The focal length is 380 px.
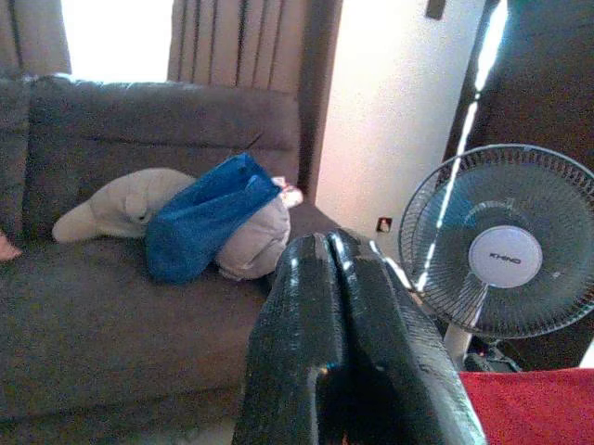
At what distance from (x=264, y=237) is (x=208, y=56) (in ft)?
2.39

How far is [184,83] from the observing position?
120.7cm

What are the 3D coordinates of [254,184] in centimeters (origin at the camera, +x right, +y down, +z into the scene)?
(-11.1, -9.4, 90.1)

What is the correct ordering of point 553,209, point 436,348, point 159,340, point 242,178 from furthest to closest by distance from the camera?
point 242,178
point 159,340
point 553,209
point 436,348

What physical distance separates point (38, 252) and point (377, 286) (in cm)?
111.2

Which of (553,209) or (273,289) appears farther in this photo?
(553,209)

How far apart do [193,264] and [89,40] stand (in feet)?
2.84

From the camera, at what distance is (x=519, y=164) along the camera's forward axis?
0.62 metres

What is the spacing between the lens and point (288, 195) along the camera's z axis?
1.20 meters

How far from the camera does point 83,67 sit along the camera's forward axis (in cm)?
122.1

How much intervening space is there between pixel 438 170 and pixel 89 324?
748 millimetres

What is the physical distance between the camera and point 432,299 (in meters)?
0.69

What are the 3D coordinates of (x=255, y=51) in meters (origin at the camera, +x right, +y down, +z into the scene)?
(-0.159, -0.605, 1.310)

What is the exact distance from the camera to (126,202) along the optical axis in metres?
1.00

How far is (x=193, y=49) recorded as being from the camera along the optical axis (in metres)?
1.24

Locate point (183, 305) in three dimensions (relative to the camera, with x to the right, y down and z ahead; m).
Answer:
(-0.266, 0.186, 0.848)

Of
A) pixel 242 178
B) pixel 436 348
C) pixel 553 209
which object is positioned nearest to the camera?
pixel 436 348

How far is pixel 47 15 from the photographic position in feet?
3.66

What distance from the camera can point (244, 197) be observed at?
89.4cm

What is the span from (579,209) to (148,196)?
95.6 centimetres

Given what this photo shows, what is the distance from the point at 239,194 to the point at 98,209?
1.386 ft

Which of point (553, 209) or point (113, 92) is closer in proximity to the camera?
point (553, 209)

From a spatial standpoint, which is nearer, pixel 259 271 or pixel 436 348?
pixel 436 348
